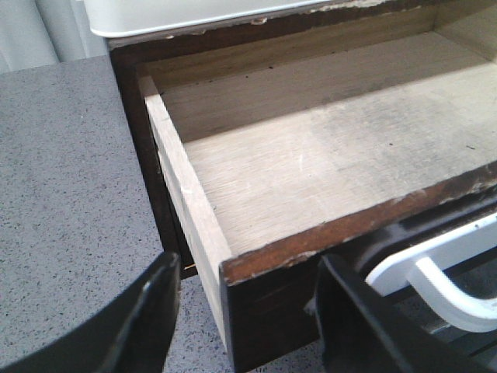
Still short of the drawer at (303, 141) after the jaws advance 300 mm straight ahead? Write 1 for yes and 0 for no.
0
Left or right: where is the drawer relative to the jaws?
Relative to the gripper, the drawer is on the right.
